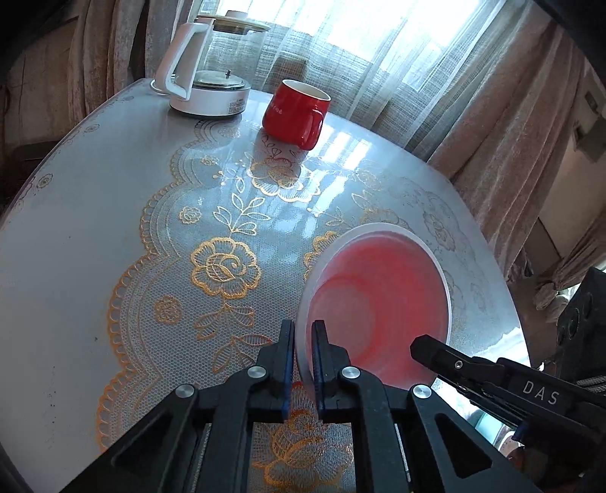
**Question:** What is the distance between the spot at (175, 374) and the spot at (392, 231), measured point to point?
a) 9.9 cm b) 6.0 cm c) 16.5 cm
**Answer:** c

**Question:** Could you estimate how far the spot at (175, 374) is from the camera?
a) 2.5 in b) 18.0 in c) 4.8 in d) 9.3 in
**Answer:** c

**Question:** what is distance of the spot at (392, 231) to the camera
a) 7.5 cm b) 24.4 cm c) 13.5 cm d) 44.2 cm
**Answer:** c

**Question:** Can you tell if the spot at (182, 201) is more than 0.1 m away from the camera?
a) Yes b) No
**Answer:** a

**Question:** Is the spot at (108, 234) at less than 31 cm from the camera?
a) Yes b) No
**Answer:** a

